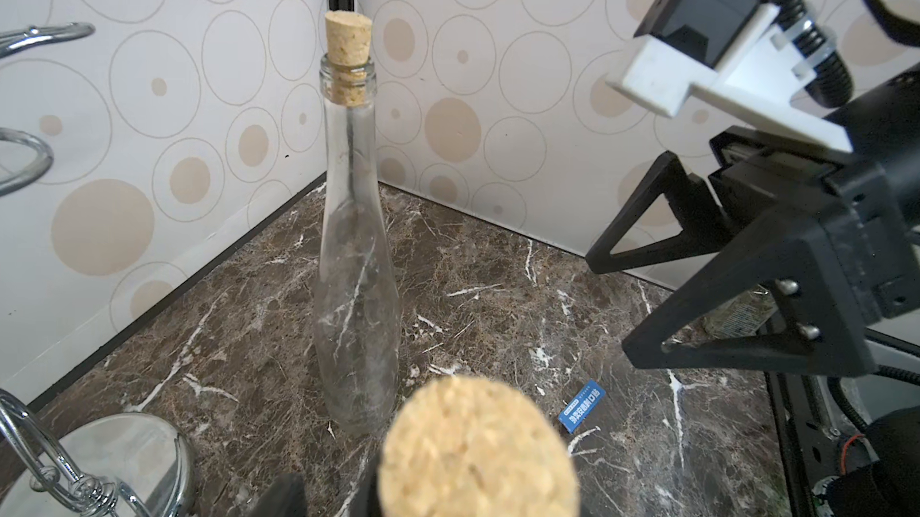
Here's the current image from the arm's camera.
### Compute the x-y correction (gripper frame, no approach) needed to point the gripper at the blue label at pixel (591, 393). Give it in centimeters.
Right 20.0 centimeters, down 22.7 centimeters.

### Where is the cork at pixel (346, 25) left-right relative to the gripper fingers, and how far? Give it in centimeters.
Left 3.2 centimeters.

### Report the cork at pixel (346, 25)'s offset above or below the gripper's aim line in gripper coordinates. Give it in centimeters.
Up 10.3 centimeters.

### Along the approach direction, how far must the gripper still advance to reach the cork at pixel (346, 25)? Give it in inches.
5.6 inches.

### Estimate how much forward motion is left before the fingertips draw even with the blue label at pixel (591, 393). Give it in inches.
10.8 inches.

